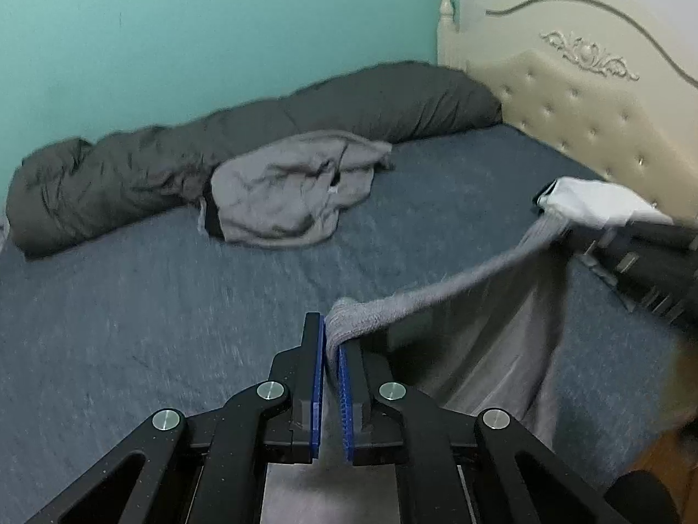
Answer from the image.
Q1. Give me the longest visible dimension of the lighter grey garment located at <292, 199>. I need it in inches. Reply in plain English.
A1. It's 18.2 inches long.

Q2. The bed located at <161, 325> or the rolled dark duvet located at <243, 154>: which one is nearer the camera? Reply in plain English.
A2. The bed is closer.

Q3. Give me the depth of the cream headboard located at <599, 100>. I need it in inches. Reply in plain English.
A3. Around 28.0 inches.

